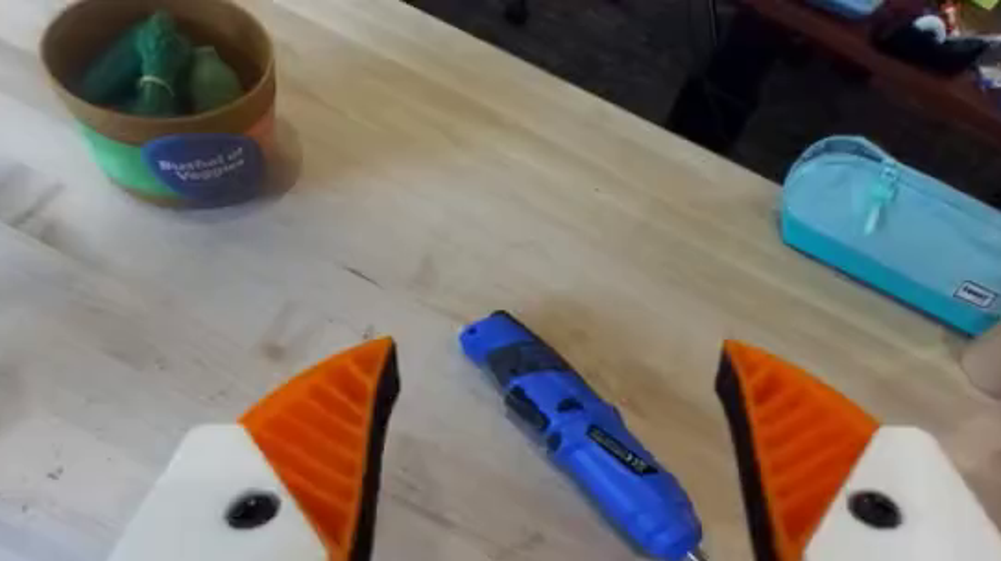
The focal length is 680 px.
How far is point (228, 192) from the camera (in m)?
0.49
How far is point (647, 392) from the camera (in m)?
0.51
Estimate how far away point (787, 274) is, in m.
0.60
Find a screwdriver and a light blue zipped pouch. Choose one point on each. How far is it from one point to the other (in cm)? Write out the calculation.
Screwdriver: at (584, 440), depth ≈ 43.1 cm
Light blue zipped pouch: at (911, 233), depth ≈ 57.0 cm
Difference across the image ≈ 32.1 cm
Depth difference = 57.0 − 43.1 = 13.9 cm
Total distance = √(difference across the image² + depth difference²) = √(32.1² + 13.9²) = 35.0 cm
